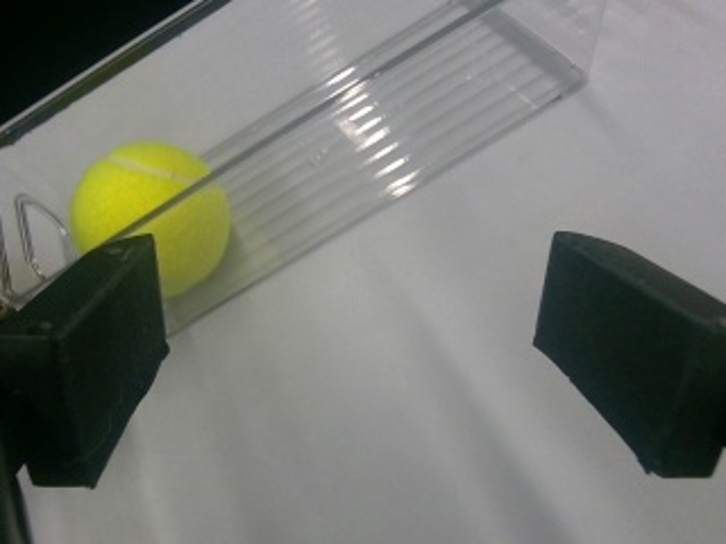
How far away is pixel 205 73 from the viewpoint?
0.997 feet

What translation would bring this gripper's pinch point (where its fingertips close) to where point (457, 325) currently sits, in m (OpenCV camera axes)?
(0.039, 0.015, 0.088)

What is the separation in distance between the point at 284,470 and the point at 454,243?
117mm

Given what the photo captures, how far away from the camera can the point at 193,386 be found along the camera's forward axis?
0.214 m

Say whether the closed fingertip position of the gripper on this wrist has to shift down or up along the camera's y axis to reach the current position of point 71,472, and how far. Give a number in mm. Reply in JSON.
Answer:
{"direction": "down", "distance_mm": 23}

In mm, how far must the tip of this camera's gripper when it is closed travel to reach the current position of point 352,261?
111

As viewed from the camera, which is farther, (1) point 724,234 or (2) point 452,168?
(2) point 452,168

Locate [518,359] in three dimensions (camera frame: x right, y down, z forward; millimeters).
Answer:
(57, 33, 190)

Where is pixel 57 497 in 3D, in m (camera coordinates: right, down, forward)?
(-0.134, 0.100, 0.204)

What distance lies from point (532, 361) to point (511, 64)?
14.9 cm

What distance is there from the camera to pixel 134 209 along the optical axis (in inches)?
7.10

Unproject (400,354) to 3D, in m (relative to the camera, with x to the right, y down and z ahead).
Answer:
(0.015, 0.033, 0.201)

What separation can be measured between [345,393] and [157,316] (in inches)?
4.67

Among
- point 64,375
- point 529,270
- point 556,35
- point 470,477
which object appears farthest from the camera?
point 556,35

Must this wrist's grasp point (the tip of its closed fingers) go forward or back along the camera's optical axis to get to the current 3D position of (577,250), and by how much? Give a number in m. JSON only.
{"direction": "back", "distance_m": 0.019}

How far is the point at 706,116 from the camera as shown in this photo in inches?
8.54

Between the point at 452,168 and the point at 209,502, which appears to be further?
the point at 452,168

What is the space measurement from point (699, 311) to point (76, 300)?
90 mm

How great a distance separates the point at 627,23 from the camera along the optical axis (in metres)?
0.247

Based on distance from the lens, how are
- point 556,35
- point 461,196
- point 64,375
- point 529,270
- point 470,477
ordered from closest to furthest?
point 64,375 → point 470,477 → point 529,270 → point 461,196 → point 556,35

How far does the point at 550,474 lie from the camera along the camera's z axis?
0.172m

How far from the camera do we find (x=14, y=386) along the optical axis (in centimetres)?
6.3

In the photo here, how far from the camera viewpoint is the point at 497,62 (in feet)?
0.826

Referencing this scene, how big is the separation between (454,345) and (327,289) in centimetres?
6.0

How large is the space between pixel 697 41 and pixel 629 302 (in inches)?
8.45

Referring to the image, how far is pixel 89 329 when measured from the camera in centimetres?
6.9

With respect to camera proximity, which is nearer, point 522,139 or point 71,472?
point 71,472
